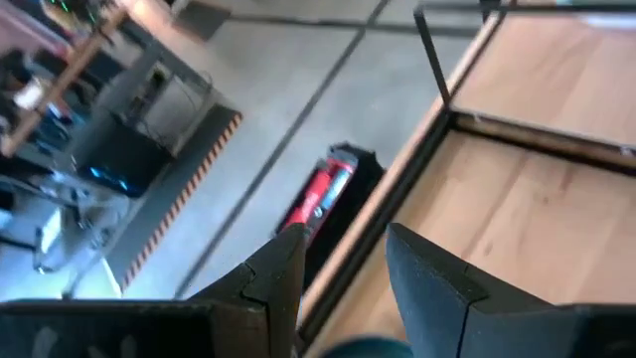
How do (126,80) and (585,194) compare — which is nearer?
(585,194)

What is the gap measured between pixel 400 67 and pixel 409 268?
1.844 meters

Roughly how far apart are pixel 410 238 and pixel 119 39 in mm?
3352

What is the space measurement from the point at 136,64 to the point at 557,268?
3.103m

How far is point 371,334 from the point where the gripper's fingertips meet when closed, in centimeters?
29.0

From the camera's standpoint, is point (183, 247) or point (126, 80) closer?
point (183, 247)

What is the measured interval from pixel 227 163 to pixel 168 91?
1369 millimetres

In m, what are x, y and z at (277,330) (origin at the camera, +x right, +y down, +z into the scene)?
(-0.009, 0.031, 0.068)

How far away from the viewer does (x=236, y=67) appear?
2.877m

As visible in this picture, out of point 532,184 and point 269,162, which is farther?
point 269,162

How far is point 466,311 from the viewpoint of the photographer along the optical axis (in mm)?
60

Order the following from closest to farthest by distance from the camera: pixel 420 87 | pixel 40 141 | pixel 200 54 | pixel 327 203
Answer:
pixel 327 203
pixel 420 87
pixel 40 141
pixel 200 54

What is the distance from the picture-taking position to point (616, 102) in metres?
0.284

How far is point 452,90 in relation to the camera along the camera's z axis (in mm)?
400

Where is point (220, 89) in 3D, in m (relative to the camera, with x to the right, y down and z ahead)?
(-0.887, -0.821, 2.847)

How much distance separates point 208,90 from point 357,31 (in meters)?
1.535

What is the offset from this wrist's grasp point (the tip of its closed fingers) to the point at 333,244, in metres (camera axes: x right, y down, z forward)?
(0.035, 0.194, 0.992)

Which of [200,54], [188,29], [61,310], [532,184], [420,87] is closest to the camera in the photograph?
[61,310]

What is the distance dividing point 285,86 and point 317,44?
1.274 feet

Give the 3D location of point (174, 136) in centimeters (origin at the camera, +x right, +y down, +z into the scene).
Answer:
(-133.4, -41.1, 293.4)

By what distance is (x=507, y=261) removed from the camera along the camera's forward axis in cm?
31.5

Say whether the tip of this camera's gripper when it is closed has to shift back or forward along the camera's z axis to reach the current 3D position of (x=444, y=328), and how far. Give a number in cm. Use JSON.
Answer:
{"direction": "back", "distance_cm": 4.1}

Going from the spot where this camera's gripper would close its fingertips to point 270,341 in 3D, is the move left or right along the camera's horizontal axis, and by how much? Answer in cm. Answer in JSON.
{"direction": "left", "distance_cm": 2.0}

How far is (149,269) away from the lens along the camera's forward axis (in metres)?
2.215

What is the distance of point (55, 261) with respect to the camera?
3.119 metres

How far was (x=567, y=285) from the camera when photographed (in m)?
0.282

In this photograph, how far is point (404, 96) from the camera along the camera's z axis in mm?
1643
